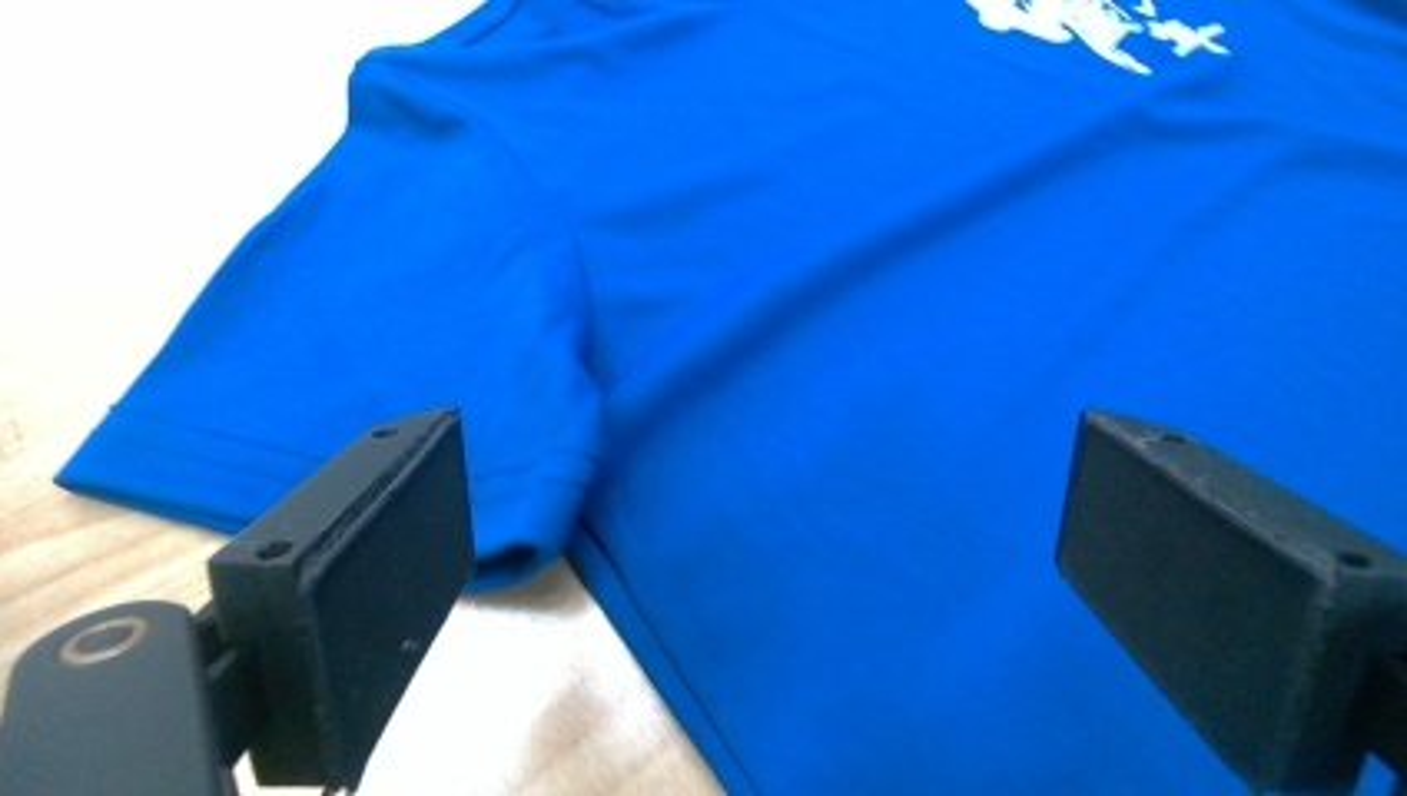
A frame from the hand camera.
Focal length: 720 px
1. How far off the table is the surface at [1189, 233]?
roughly 0.0 centimetres
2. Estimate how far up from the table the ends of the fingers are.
roughly 4.7 centimetres
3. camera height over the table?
roughly 14.7 centimetres
